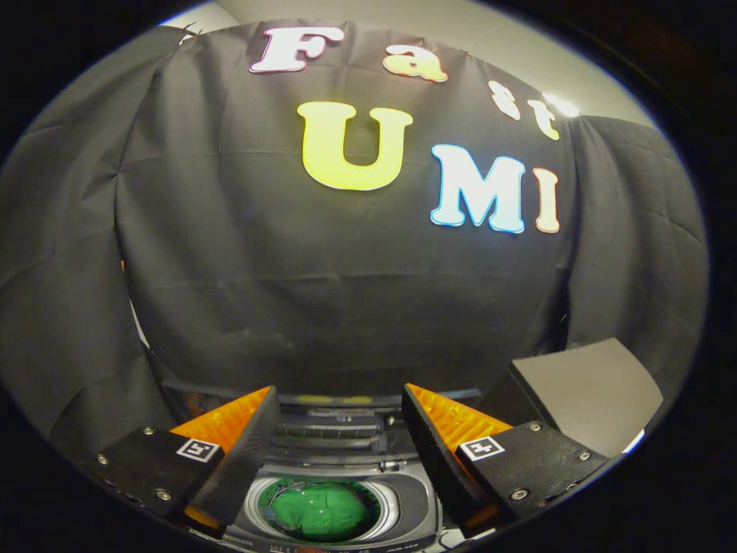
What distance separates pixel <505, 188> from the camera? 71.8 centimetres
depth from camera for pixel <176, 138> 37.7 centimetres
How far into the scene is pixel <481, 126>, counting from the camera? 64.1 centimetres
Say whether pixel <354, 176> is located less than 30 centimetres from the camera that shot this. No
Does the gap between the lens and pixel <470, 118> exceed 30 centimetres? Yes
